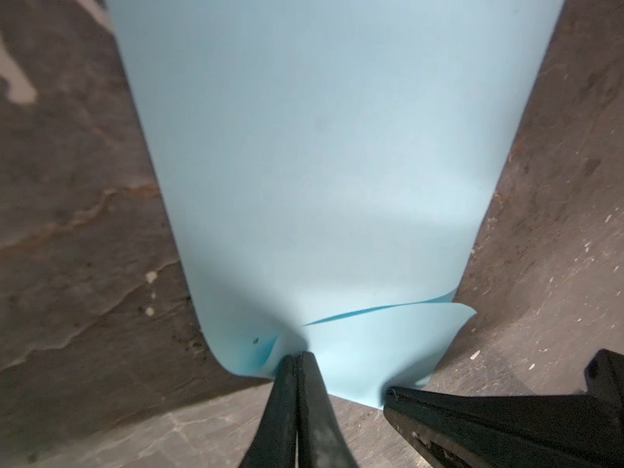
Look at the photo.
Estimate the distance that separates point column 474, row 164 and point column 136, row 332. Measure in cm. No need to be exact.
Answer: Approx. 12 cm.
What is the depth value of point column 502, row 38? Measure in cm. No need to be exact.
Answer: Approx. 8 cm.
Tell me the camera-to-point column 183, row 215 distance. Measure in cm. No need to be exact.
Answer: Approx. 6 cm.
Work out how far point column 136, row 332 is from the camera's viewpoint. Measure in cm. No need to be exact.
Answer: Approx. 7 cm.
